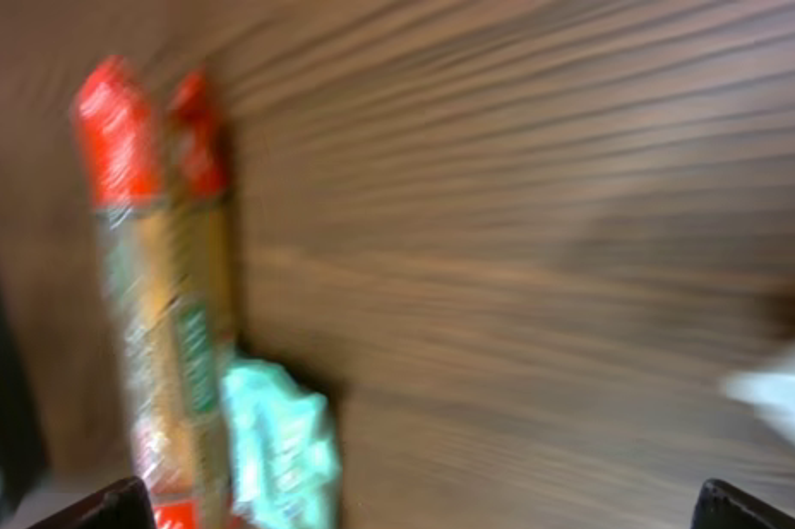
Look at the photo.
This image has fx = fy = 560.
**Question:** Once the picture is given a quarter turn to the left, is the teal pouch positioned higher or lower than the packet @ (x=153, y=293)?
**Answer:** higher

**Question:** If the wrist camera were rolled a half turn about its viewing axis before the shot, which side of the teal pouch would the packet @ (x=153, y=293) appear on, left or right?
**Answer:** right

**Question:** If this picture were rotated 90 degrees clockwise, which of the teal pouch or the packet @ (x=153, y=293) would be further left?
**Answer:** the teal pouch

